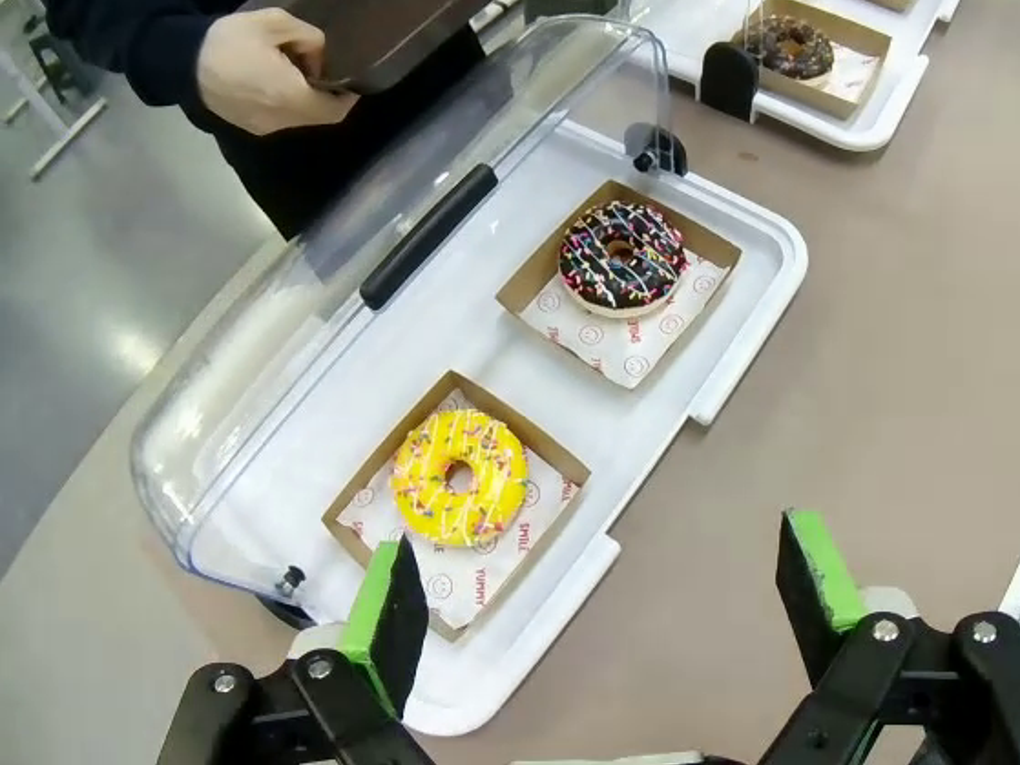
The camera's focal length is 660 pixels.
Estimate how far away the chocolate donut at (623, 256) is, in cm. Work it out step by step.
True span ≈ 9.2 cm
Edge pixels: (579, 217), (663, 301)
Span in pixels = sqrt((663 - 579)^2 + (301 - 217)^2) = 119 px
Distance = focal length * true span / span in pixels = 660 * 9.2 / 119 = 51.0 cm
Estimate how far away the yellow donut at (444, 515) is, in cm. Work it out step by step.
True span ≈ 8.9 cm
Edge pixels: (458, 411), (458, 544)
Span in pixels = 544 - 411 = 133 px
Distance = focal length * true span / span in pixels = 660 * 8.9 / 133 = 44.2 cm
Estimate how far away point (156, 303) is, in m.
1.70
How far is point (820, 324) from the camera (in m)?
0.49
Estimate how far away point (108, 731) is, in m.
1.14
